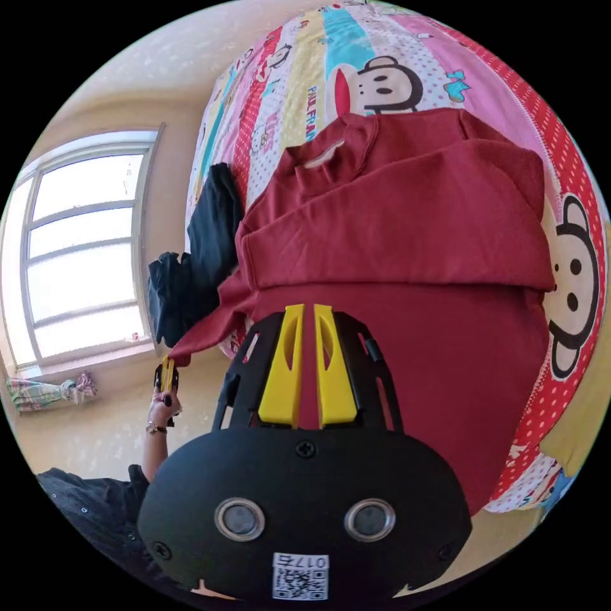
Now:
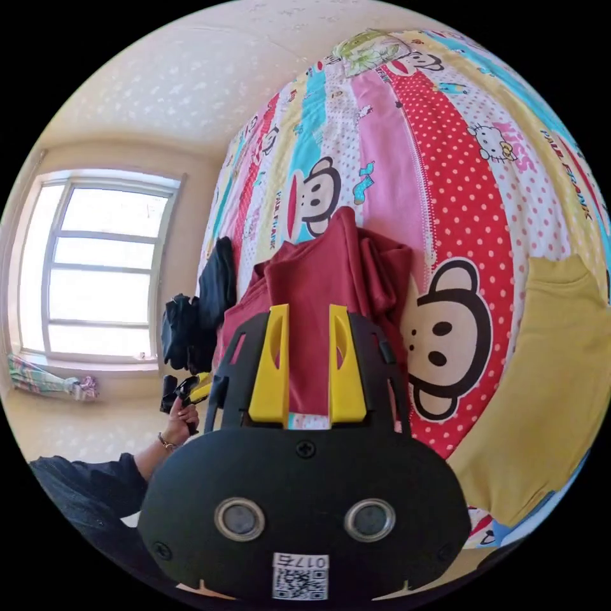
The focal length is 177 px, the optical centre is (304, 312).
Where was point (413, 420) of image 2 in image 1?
[546, 381]
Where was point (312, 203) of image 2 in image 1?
[380, 92]
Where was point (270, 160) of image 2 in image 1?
[286, 68]
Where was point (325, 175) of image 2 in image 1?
[392, 69]
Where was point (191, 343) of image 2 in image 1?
[187, 309]
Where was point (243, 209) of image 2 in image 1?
[247, 125]
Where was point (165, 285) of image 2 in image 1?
[149, 249]
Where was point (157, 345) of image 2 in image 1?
[148, 320]
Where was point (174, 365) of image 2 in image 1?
[169, 340]
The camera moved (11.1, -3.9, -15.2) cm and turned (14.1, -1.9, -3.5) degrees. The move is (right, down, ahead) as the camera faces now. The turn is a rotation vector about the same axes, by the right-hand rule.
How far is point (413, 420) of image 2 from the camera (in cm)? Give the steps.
Same point in image 1: (546, 381)
Lens distortion: too large to triangulate
Depth by eye ≈ 17.8 cm
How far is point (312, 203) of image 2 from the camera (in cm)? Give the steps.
Same point in image 1: (380, 92)
Lens distortion: too large to triangulate
Depth by eye ≈ 32.2 cm
